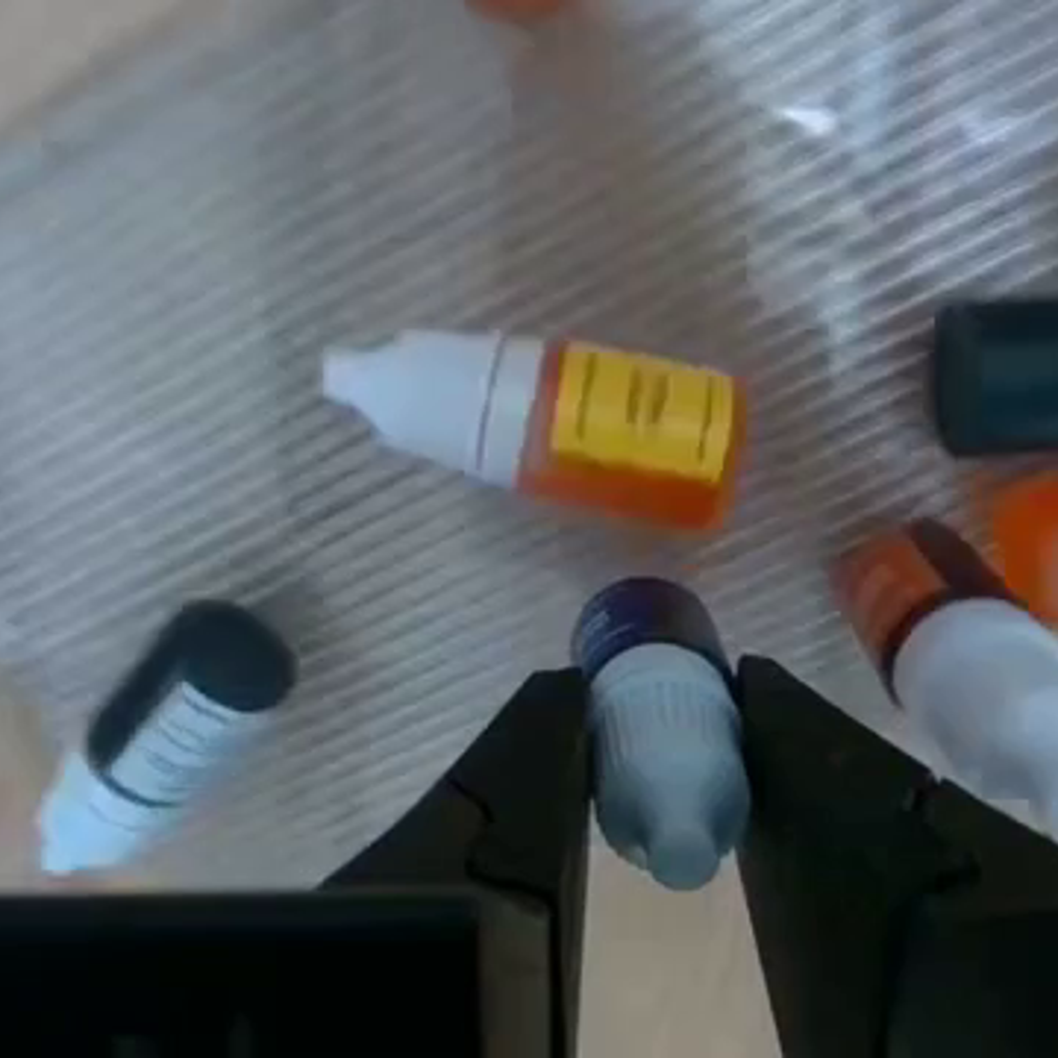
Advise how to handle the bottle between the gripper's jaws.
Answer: Grip gently, without squeezing hard
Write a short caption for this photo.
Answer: A gripper holds a little dropper bottle above a surface where more bottles lie.
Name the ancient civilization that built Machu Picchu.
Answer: The Inca
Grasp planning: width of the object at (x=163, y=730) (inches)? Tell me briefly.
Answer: The object at (x=163, y=730): about 0.7 in.
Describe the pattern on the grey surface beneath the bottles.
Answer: Fine parallel ridges
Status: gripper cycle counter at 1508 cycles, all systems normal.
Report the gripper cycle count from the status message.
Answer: 1508 cycles
